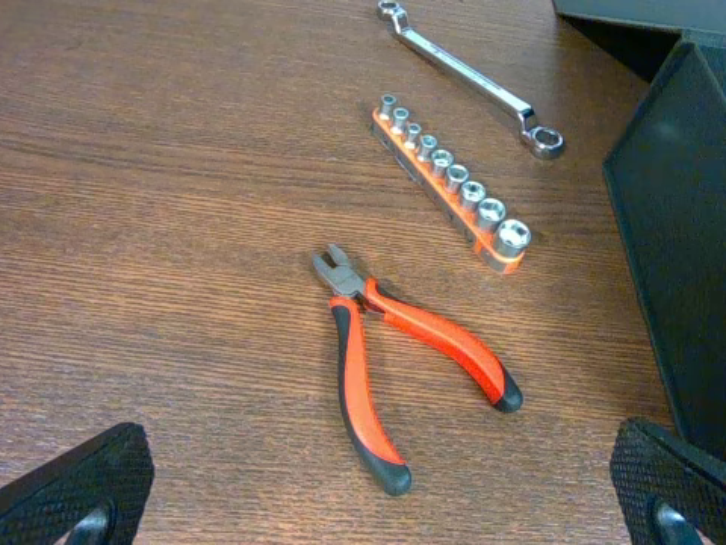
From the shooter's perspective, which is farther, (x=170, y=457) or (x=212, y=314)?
(x=212, y=314)

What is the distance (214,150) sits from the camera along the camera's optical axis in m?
0.270

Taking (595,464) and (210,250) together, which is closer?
(595,464)

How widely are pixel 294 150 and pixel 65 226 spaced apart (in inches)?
4.65

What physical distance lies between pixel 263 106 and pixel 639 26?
0.885 ft

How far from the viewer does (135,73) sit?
0.984 ft

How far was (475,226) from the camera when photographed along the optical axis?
23.8 cm

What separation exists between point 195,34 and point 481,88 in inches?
7.45

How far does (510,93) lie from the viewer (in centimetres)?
31.9

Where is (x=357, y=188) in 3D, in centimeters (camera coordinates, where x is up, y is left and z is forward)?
(4.5, 0.3, 26.3)

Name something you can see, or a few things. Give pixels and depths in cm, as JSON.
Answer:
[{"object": "wrench", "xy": [466, 76], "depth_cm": 30.7}, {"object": "socket strip", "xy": [452, 197], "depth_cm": 24.7}]

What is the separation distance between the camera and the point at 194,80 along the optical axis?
30.0 cm

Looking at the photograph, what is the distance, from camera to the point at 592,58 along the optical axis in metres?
0.348

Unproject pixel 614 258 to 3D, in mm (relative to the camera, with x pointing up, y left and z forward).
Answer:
(8, -132, 250)

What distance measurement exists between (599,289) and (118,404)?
22.1 cm

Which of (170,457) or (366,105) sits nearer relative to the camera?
(170,457)

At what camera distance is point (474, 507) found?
18.2cm

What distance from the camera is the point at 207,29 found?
1.080ft
